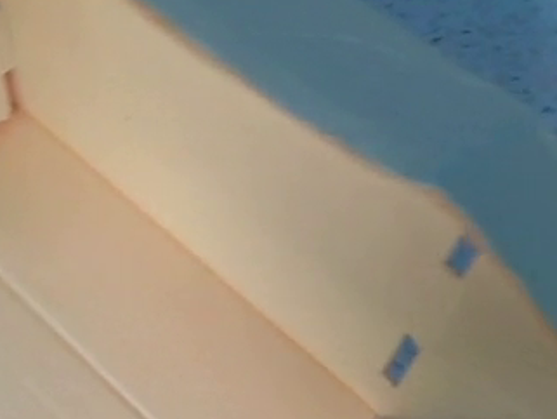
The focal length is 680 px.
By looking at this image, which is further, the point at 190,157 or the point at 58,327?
the point at 58,327

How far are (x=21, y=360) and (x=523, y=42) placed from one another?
18.3 centimetres

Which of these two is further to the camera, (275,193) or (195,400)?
(195,400)

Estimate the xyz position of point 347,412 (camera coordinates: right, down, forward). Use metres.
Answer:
(0.017, 0.051, 0.167)

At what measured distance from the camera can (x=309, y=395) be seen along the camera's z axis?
17.0cm

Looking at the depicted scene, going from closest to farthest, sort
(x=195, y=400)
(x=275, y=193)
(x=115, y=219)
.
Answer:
(x=275, y=193) < (x=195, y=400) < (x=115, y=219)

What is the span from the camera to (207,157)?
158mm

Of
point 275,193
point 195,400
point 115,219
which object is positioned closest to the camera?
point 275,193

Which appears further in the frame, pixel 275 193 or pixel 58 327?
pixel 58 327

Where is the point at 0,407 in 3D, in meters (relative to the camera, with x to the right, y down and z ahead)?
(-0.071, 0.051, 0.181)

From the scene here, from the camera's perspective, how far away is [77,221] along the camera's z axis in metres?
0.198

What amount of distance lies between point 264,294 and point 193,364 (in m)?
0.027

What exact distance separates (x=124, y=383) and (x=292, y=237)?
2.52 inches

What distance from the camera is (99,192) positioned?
20.0cm

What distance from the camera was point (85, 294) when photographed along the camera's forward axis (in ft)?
0.622

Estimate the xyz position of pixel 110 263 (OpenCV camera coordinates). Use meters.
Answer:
(-0.046, 0.015, 0.192)

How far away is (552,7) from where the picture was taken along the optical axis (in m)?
0.227

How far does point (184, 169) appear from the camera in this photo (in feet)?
0.552

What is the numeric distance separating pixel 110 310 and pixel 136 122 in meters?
0.051

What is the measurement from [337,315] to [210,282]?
4.5 centimetres

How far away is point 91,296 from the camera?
18.9 centimetres

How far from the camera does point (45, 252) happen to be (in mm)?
196
